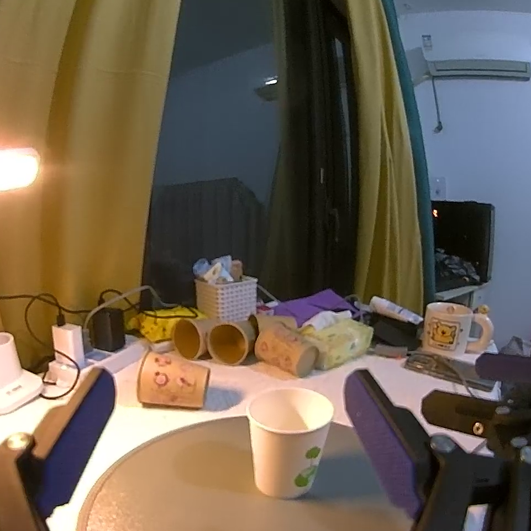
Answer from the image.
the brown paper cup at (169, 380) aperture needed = 8.6 cm
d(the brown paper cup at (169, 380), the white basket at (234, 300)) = 28.9 cm
